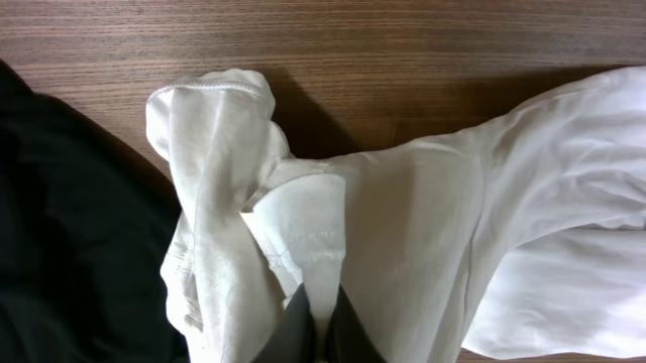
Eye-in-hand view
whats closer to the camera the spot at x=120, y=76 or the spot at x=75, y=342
From the camera's viewpoint, the closer of the spot at x=120, y=76 and the spot at x=75, y=342 is the spot at x=120, y=76.
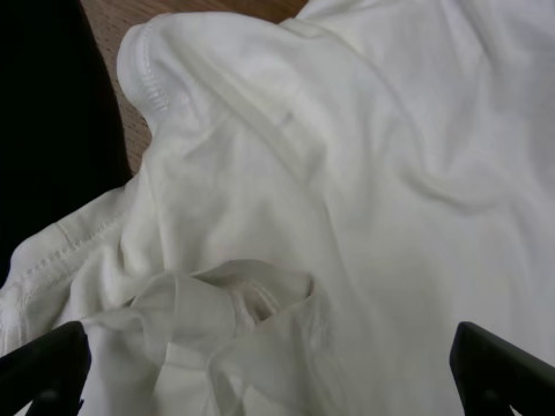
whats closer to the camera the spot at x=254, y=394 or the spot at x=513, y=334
From the camera's viewpoint, the closer of the spot at x=254, y=394 and the spot at x=513, y=334 is the spot at x=254, y=394.
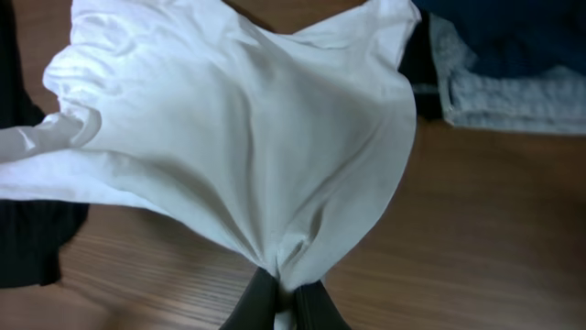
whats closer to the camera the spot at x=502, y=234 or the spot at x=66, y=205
From the camera's viewpoint, the closer of the spot at x=502, y=234 and the spot at x=66, y=205 is the spot at x=502, y=234.
